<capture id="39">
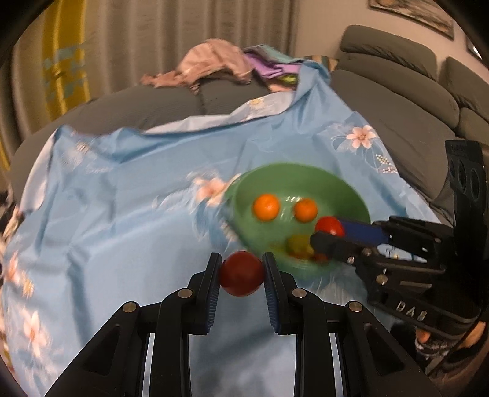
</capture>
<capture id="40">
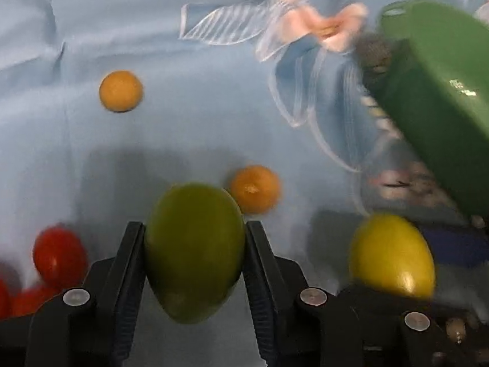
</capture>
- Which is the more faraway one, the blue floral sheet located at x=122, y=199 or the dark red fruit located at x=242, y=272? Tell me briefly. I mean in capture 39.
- The blue floral sheet, by depth.
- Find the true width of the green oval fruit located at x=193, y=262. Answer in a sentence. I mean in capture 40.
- I'd estimate 30mm.
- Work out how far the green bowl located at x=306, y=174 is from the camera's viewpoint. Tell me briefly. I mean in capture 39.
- 327mm from the camera.
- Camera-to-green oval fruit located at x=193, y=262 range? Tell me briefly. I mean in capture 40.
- 96mm from the camera.
